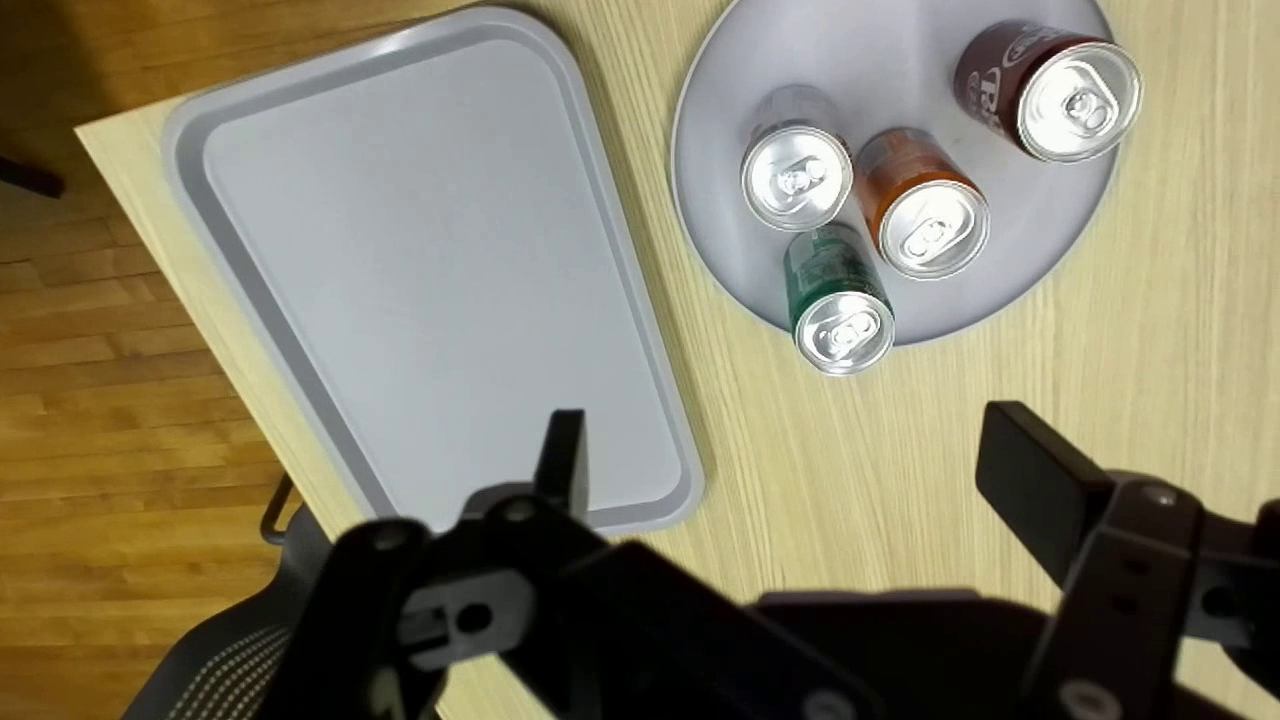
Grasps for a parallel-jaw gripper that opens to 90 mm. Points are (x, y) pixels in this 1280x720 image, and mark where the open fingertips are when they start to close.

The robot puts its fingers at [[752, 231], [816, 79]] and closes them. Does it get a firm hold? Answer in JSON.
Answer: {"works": true}

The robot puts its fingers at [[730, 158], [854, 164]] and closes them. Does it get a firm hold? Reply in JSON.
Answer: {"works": true}

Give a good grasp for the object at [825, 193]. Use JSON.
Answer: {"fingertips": [[724, 182], [865, 142]]}

